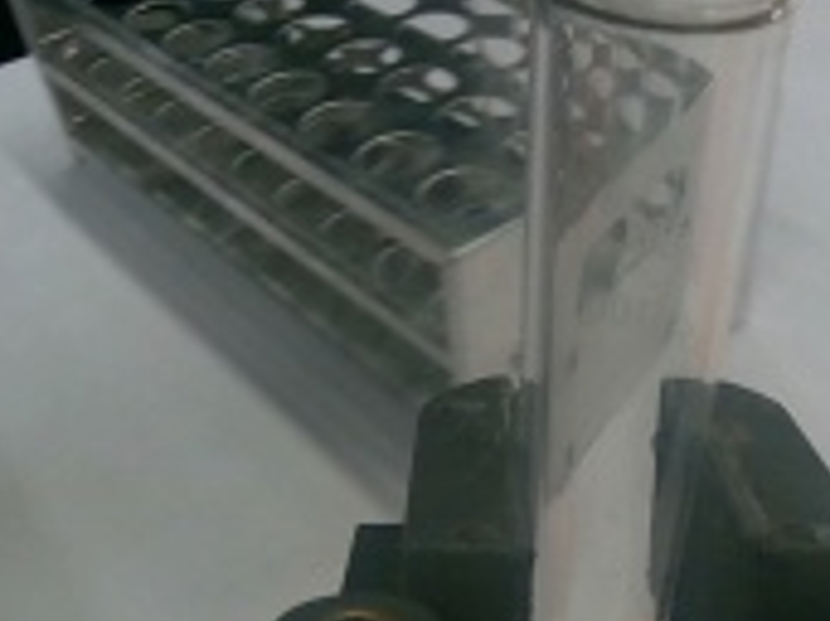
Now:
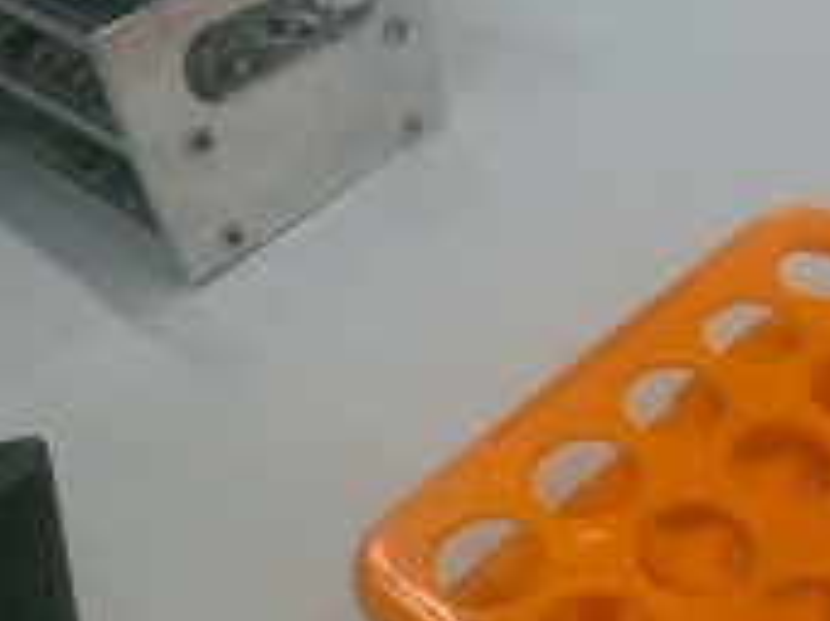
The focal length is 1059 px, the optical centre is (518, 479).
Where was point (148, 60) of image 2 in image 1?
[498, 278]
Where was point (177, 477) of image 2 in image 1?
out of view
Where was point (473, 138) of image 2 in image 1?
[777, 347]
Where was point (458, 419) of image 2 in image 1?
out of view
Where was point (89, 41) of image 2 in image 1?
[446, 257]
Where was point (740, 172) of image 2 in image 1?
out of view
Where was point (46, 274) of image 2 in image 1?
[308, 459]
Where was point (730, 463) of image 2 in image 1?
out of view
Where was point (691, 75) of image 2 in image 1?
out of view
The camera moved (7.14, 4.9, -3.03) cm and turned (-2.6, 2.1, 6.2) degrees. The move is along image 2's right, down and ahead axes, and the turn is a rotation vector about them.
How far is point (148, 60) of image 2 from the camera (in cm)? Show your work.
Same point in image 1: (498, 278)
Lens distortion: small
Without the rotation = (498, 278) rotated by (2.6, -2.1, -6.2) degrees = (434, 233)
Parallax in x = 434 - 148 = 286 px
Pixels from centre = 434 - 518 = -84 px
Depth = (focal length * move right - pixels from centre * move ahead) / parallax = (1059 * 7.14 - (-84) * (-3.03)) / 286 = (7561.26 - 254.52) / 286 = 7306.74 / 286 = 25.5 cm
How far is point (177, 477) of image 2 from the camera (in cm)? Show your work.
Same point in image 1: out of view, so can't triangulate
Depth: about 25.0 cm
